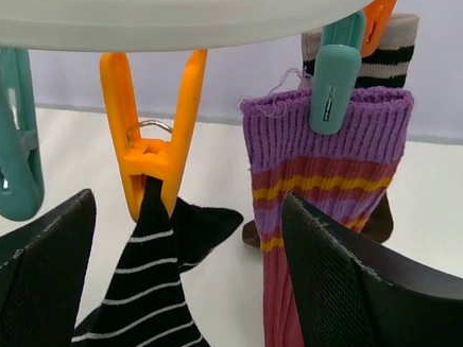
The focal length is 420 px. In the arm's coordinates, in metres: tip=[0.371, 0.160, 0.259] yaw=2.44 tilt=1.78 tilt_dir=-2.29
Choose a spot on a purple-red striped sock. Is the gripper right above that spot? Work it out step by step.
Purple-red striped sock: at (321, 176)
Spot straight below the gripper: (187, 204)
Offset right in the image ≈ 0.062 m
Offset up in the image ≈ 0.044 m
Image right, in the arm's axes = (cos(yaw), sin(yaw)) = (cos(2.44), sin(2.44)) = (-0.764, 0.645)
Image up, in the arm's axes = (-sin(yaw), cos(yaw)) = (-0.645, -0.764)
Move = offset right × image right + offset up × image up = 0.062 × (-0.764, 0.645) + 0.044 × (-0.645, -0.764) = (-0.076, 0.006) m
Goal = tip + move = (0.371, 0.160) + (-0.076, 0.006) = (0.295, 0.166) m
Length of the move = √((-0.076)² + 0.006²) = 0.076 m
Lined up (within 0.02 m)? 0.076 ≥ 0.02, so no
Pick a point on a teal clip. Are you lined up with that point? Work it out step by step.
Teal clip: at (333, 86)
Spot straight below the gripper: (187, 204)
Offset right in the image ≈ 0.059 m
Offset up in the image ≈ 0.038 m
Image right, in the arm's axes = (cos(yaw), sin(yaw)) = (cos(2.44), sin(2.44)) = (-0.764, 0.645)
Image up, in the arm's axes = (-sin(yaw), cos(yaw)) = (-0.645, -0.764)
Move = offset right × image right + offset up × image up = 0.059 × (-0.764, 0.645) + 0.038 × (-0.645, -0.764) = (-0.070, 0.009) m
Goal = tip + move = (0.371, 0.160) + (-0.070, 0.009) = (0.301, 0.169) m
Length of the move = √((-0.070)² + 0.009²) = 0.071 m
Lined up (within 0.02 m)? 0.071 ≥ 0.02, so no
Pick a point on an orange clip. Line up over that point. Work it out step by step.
Orange clip: at (153, 150)
Spot straight below the gripper: (187, 204)
Offset right in the image ≈ -0.008 m
Offset up in the image ≈ 0.002 m
Image right, in the arm's axes = (cos(yaw), sin(yaw)) = (cos(2.44), sin(2.44)) = (-0.764, 0.645)
Image up, in the arm's axes = (-sin(yaw), cos(yaw)) = (-0.645, -0.764)
Move = offset right × image right + offset up × image up = -0.008 × (-0.764, 0.645) + 0.002 × (-0.645, -0.764) = (0.005, -0.007) m
Goal = tip + move = (0.371, 0.160) + (0.005, -0.007) = (0.376, 0.153) m
Length of the move = √(0.005² + (-0.007)²) = 0.009 m
Already lined up (within 0.02 m)? 0.009 < 0.02, so yes
